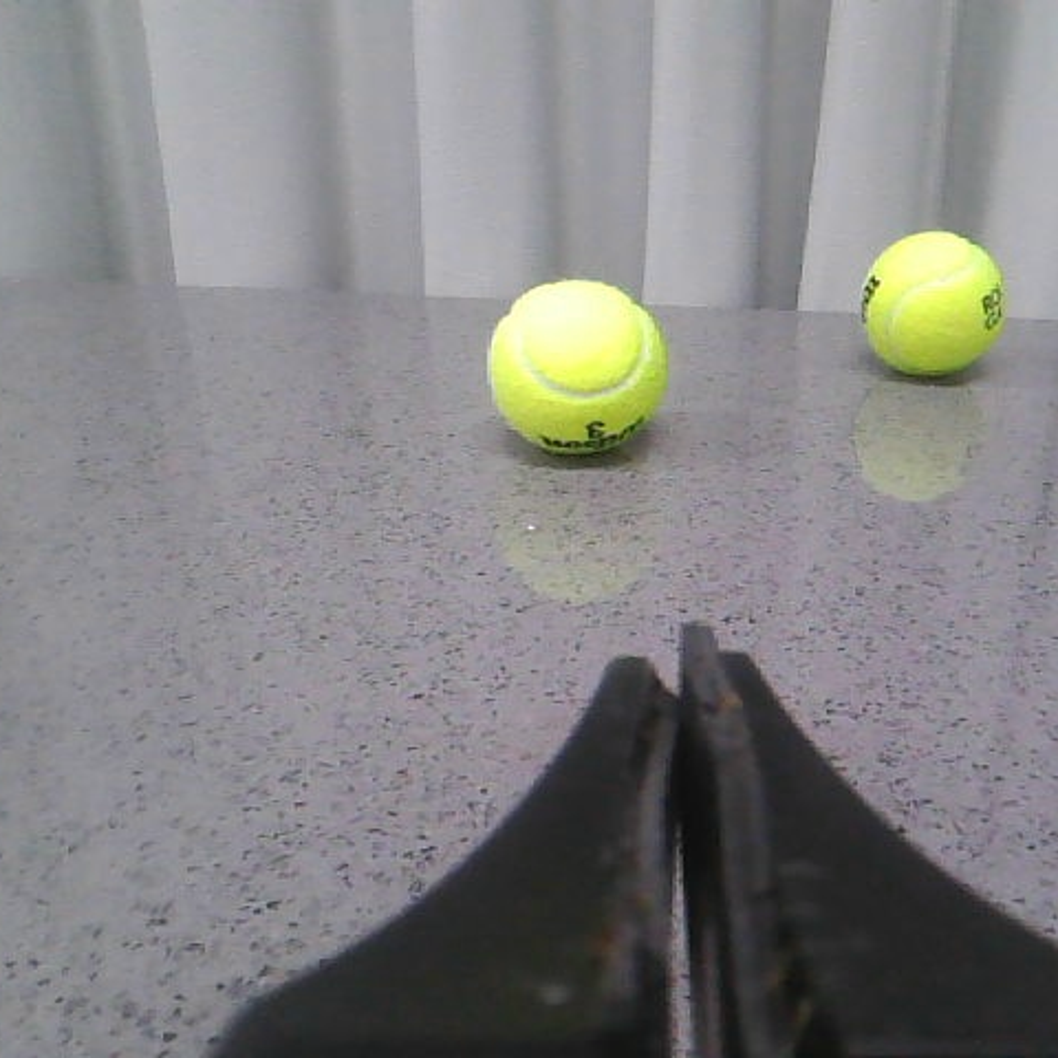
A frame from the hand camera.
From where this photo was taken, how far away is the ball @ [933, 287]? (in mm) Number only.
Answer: 476
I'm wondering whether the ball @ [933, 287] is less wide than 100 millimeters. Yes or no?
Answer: Yes.
